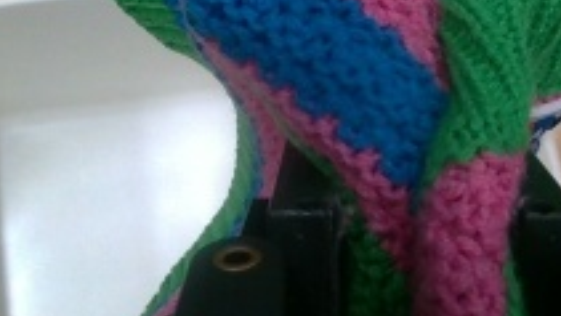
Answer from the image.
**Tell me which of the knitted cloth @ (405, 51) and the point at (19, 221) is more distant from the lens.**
the point at (19, 221)

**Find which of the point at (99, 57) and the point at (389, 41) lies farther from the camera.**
the point at (99, 57)

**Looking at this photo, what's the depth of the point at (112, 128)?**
around 11.1 in

